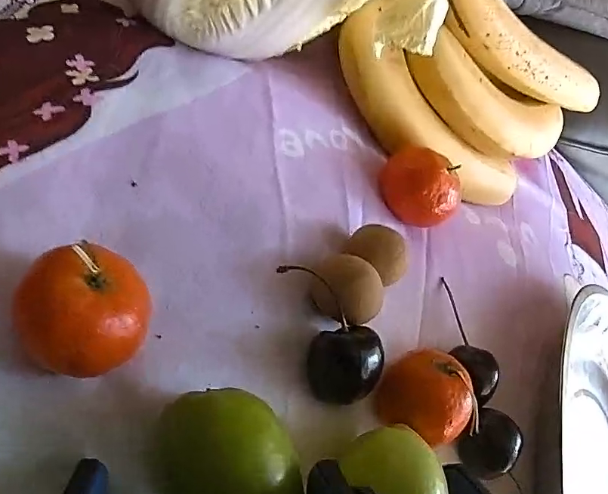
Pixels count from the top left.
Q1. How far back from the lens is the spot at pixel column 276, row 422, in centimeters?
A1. 11.4 centimeters

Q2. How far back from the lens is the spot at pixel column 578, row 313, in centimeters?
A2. 23.9 centimeters

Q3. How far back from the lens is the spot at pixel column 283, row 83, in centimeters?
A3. 22.5 centimeters

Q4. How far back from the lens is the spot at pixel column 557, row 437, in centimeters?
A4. 18.2 centimeters

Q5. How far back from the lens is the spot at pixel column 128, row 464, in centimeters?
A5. 10.9 centimeters

